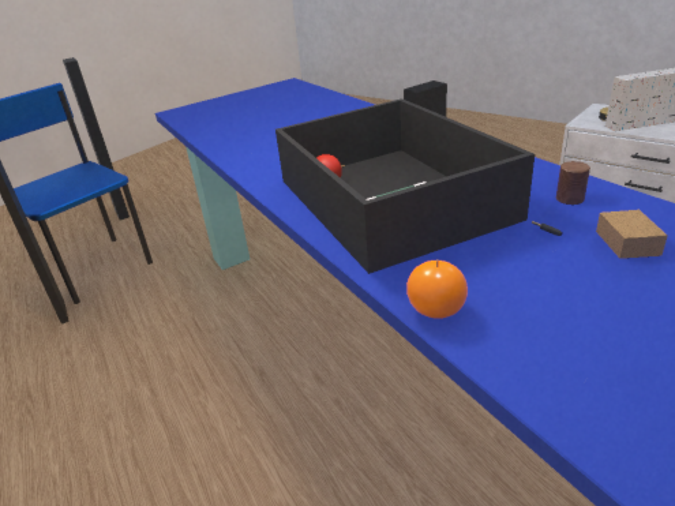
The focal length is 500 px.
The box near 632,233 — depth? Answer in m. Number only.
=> 0.747
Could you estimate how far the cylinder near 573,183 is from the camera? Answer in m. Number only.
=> 0.877
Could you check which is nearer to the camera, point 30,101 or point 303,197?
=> point 303,197
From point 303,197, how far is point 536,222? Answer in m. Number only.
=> 0.418
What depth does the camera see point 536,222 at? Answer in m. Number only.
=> 0.846
